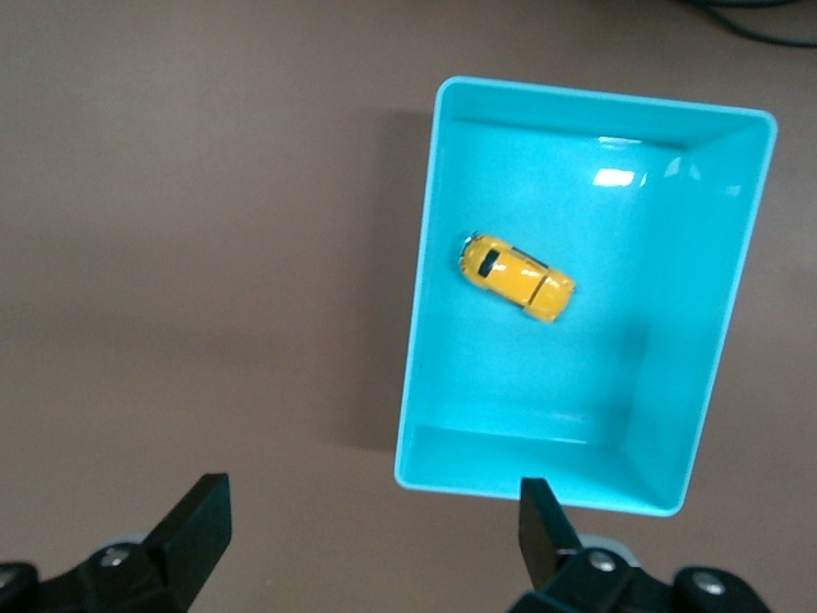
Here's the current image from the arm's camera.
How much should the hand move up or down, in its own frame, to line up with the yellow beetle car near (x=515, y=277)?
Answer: up 2.2 inches
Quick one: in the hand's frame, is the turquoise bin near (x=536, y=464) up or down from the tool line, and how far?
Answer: down 4.7 inches
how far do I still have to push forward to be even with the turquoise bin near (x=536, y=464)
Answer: 11.0 inches
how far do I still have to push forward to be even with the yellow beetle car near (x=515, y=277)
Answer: 10.9 inches
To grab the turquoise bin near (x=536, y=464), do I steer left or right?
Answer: right
